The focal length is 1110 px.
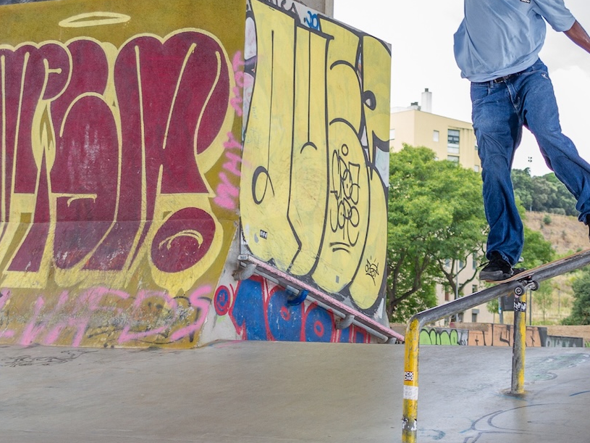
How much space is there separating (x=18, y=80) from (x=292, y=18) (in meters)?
3.71

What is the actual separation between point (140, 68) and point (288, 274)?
122 inches

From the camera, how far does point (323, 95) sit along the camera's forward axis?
14391 millimetres

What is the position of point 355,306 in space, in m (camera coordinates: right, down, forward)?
(0.81, 1.12, 14.66)

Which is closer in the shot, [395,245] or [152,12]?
[152,12]

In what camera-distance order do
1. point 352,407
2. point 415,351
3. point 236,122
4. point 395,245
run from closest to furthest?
point 415,351, point 352,407, point 236,122, point 395,245

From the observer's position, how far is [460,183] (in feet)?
167

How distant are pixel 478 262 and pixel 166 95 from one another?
4555cm

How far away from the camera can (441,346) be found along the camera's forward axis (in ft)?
34.0

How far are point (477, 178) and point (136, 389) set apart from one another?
43073mm

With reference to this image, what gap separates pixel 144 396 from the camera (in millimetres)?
9912

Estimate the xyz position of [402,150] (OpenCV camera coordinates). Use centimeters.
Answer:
(509, -337, 5243)

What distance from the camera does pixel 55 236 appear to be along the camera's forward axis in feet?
45.2

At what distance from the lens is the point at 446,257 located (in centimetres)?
4922

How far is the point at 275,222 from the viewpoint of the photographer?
1330 cm

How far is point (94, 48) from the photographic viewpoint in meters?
13.9

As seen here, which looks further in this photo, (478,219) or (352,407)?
(478,219)

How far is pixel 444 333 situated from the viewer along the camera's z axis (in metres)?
30.9

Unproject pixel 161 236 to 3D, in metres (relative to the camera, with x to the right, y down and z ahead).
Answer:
(-1.56, 0.18, 12.98)

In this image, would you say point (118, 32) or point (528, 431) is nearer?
point (528, 431)

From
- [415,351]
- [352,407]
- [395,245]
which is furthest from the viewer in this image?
[395,245]

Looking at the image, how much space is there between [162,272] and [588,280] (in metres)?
59.5

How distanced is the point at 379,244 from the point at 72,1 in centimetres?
524
